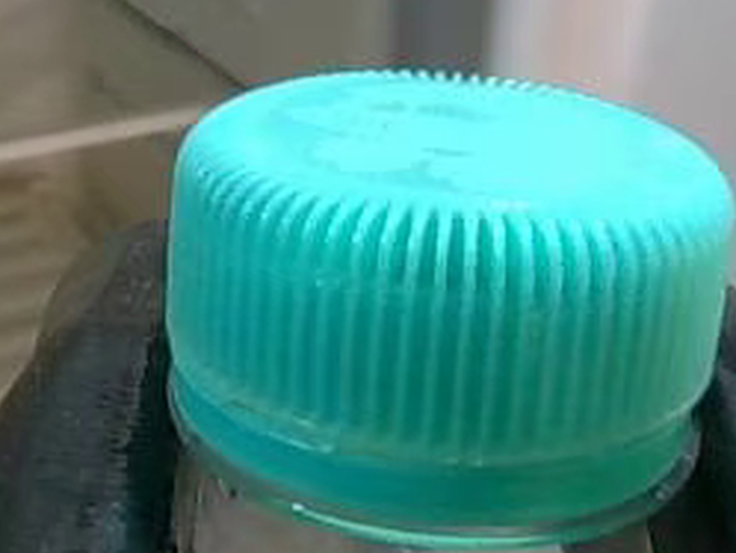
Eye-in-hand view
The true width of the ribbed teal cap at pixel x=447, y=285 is 1.2 inches.
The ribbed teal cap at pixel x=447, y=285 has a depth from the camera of 2.3 inches.
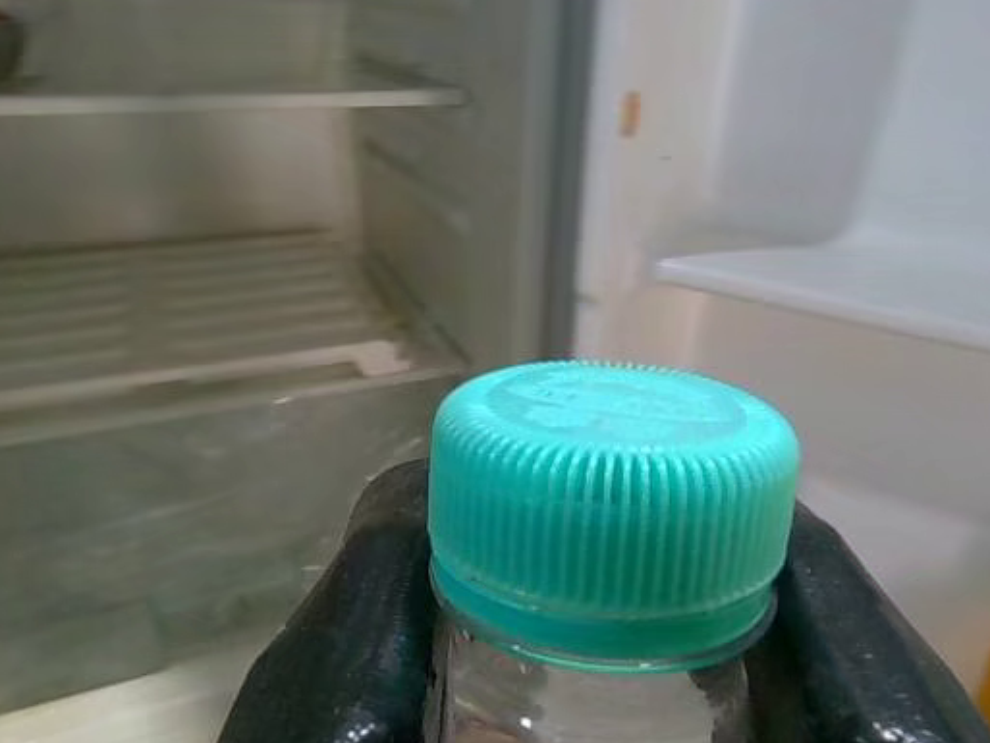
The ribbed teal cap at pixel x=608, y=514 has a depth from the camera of 2.3 inches.
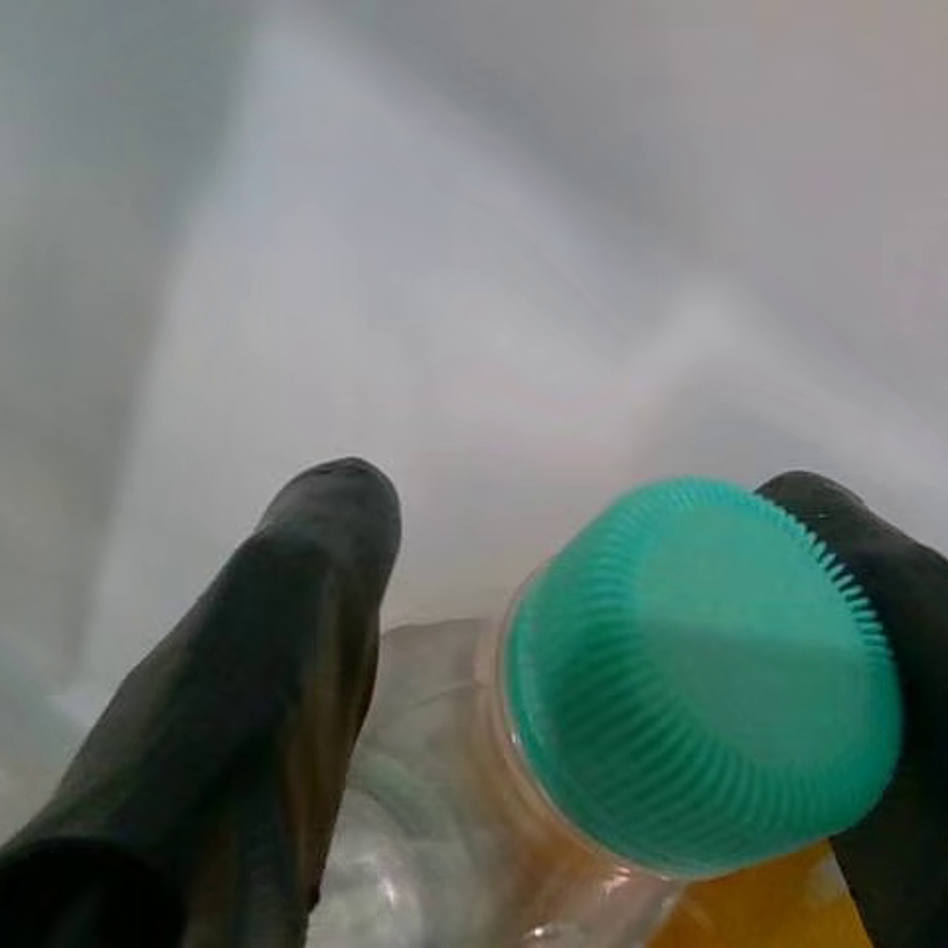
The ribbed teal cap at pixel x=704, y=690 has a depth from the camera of 2.5 inches.
